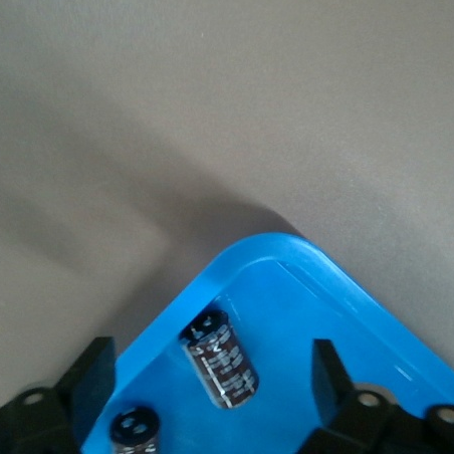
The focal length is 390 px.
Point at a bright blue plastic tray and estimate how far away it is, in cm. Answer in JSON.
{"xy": [286, 297], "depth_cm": 22.6}
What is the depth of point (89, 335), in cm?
22.6
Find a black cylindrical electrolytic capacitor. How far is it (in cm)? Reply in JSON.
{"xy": [212, 348], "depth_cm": 19.9}
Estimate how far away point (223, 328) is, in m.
0.203
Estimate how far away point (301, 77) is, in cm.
19.4
